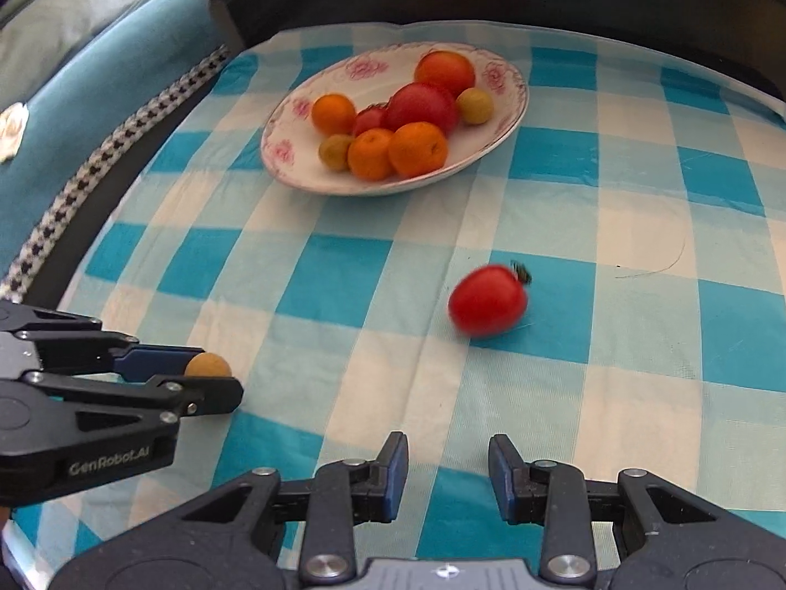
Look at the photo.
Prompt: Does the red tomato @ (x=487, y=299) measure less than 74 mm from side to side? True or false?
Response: true

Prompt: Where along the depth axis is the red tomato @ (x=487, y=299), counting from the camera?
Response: About 17.4 cm from the camera.

